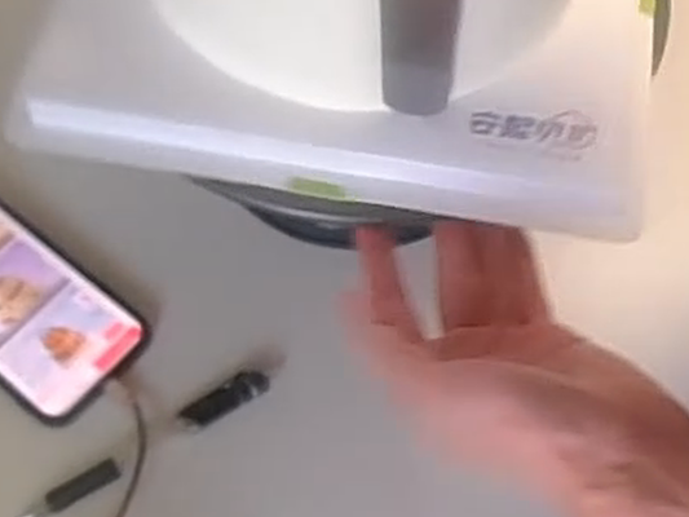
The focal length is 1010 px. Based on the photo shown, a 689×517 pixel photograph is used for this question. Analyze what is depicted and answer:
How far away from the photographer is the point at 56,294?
0.538 metres

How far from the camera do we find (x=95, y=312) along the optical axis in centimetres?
53.5

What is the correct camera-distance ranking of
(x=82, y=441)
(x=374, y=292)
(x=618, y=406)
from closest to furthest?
(x=618, y=406) → (x=374, y=292) → (x=82, y=441)

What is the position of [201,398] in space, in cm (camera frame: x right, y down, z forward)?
(-7.3, 7.2, 51.9)

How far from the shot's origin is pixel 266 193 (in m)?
0.434

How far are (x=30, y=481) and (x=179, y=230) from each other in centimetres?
15.5

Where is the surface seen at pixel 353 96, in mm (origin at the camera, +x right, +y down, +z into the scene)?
(4, -69, 432)

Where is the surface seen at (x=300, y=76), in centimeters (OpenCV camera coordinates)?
(-1.9, -7.7, 43.1)

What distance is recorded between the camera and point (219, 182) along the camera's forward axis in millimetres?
440

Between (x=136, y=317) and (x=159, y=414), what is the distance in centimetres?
5.5

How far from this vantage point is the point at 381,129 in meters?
0.430

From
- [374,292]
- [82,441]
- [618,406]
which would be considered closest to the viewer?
[618,406]

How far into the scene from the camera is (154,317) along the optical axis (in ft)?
1.785

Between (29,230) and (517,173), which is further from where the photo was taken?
(29,230)

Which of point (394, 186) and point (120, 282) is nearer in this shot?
point (394, 186)

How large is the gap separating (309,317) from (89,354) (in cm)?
11.8

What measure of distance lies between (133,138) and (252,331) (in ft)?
0.483

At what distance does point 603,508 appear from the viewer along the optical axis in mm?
320

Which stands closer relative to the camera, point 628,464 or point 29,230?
point 628,464

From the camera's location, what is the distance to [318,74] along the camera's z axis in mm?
429

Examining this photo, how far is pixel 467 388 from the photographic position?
1.128 ft

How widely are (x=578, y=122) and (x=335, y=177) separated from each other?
0.106 metres

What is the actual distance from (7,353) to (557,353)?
0.284 metres
